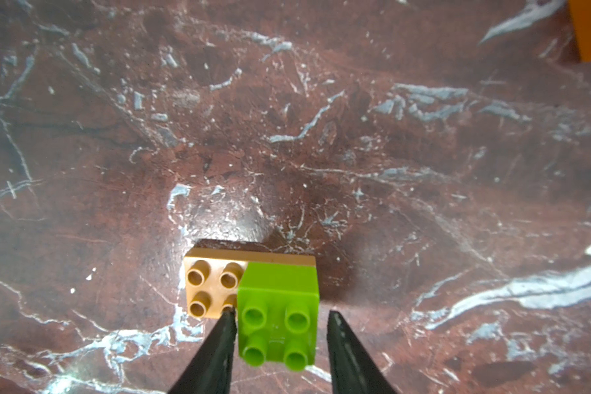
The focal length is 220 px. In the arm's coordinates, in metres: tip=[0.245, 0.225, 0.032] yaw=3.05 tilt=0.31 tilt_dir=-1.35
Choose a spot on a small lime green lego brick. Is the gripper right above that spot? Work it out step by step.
Small lime green lego brick: pixel (278, 309)
Going straight down, the gripper lands at: (281, 322)
Error right in the image ≈ 0.000 m
Error up in the image ≈ 0.010 m
Image right, in the arm's axes = (cos(yaw), sin(yaw)) = (cos(3.05), sin(3.05)) = (-0.996, 0.091)
Image up, in the arm's axes = (-sin(yaw), cos(yaw)) = (-0.091, -0.996)
Move = error right * image right + error up * image up = 0.000 * (-0.996, 0.091) + 0.010 * (-0.091, -0.996) = (-0.001, -0.010) m
Goal = tip + move = (0.245, 0.225) + (-0.001, -0.010) = (0.244, 0.215) m
Length of the move = sqrt((-0.001)^2 + (-0.010)^2) = 0.010 m
Lined up (within 0.02 m)? 0.010 < 0.02, so yes
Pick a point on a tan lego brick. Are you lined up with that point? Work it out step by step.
Tan lego brick: pixel (207, 285)
Going straight down, the gripper lands at: (281, 322)
Error right in the image ≈ -0.038 m
Error up in the image ≈ 0.007 m
Image right, in the arm's axes = (cos(yaw), sin(yaw)) = (cos(3.05), sin(3.05)) = (-0.996, 0.091)
Image up, in the arm's axes = (-sin(yaw), cos(yaw)) = (-0.091, -0.996)
Move = error right * image right + error up * image up = -0.038 * (-0.996, 0.091) + 0.007 * (-0.091, -0.996) = (0.037, -0.010) m
Goal = tip + move = (0.245, 0.225) + (0.037, -0.010) = (0.282, 0.215) m
Length of the move = sqrt(0.037^2 + (-0.010)^2) = 0.038 m
Lined up (within 0.02 m)? 0.038 >= 0.02, so no
